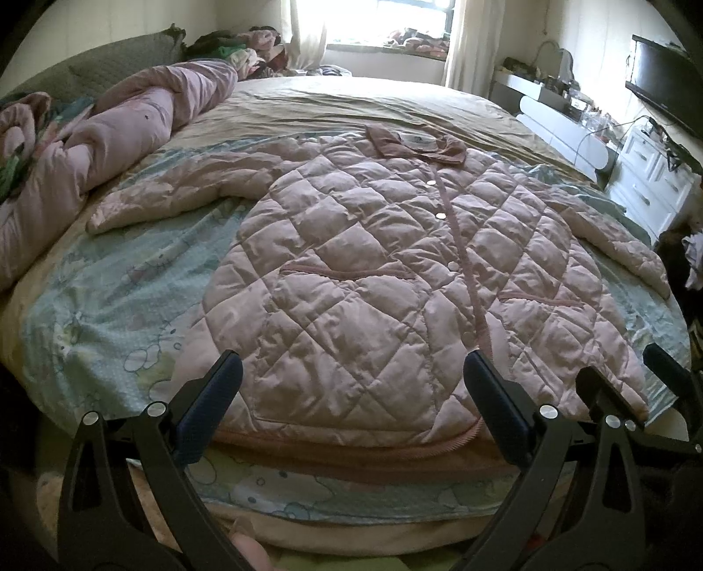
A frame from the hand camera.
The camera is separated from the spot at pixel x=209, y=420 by seventy-six millimetres.
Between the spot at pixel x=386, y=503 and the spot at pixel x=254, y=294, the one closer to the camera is the spot at pixel x=386, y=503.
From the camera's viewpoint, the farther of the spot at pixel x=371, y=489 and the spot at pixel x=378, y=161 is the spot at pixel x=378, y=161.
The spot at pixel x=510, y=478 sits one hundred seventy-two millimetres from the camera.
